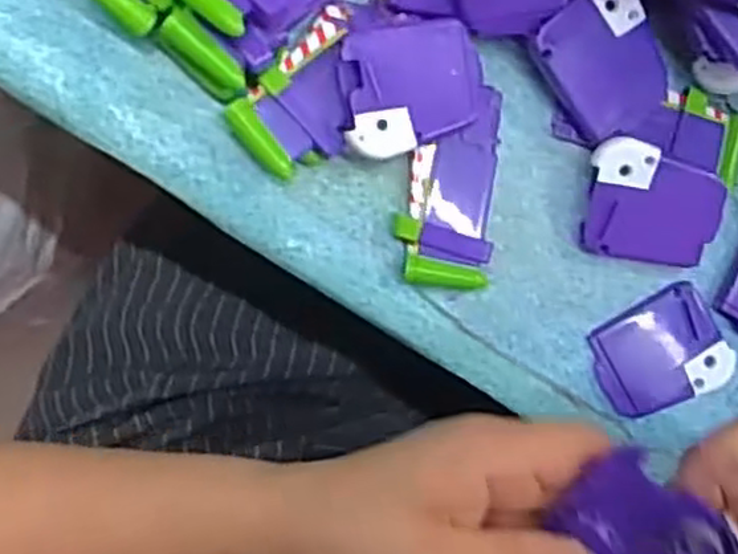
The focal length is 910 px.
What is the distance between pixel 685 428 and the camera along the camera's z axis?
0.417 meters

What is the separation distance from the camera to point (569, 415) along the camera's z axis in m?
0.415

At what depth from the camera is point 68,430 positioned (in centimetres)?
51.9

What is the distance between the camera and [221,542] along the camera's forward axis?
12.55 inches

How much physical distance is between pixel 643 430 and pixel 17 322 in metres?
0.814

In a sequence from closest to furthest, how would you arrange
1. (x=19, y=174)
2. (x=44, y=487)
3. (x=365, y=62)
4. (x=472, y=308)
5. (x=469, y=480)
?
(x=469, y=480) → (x=44, y=487) → (x=365, y=62) → (x=472, y=308) → (x=19, y=174)

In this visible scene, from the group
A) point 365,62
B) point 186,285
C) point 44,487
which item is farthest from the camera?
point 186,285

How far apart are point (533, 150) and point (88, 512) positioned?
0.236 meters

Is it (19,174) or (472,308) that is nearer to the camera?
(472,308)

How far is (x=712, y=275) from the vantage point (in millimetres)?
414

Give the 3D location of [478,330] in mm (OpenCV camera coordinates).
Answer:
(51, 24, 412)

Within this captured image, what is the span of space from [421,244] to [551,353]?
79 millimetres

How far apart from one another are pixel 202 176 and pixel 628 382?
0.700ft

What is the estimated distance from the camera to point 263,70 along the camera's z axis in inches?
14.93

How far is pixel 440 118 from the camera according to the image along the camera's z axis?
1.267ft

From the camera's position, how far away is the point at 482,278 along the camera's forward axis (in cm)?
40.8

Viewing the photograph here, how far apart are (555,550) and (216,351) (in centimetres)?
30.2

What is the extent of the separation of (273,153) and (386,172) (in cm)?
5.1

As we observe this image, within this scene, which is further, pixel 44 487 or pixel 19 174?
pixel 19 174

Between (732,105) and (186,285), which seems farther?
(186,285)

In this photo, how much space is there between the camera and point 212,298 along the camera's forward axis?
56.1 centimetres

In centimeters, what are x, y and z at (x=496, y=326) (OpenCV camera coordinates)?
(5.9, 2.3, 41.2)

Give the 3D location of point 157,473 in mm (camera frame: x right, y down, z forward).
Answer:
(-72, 68, 327)
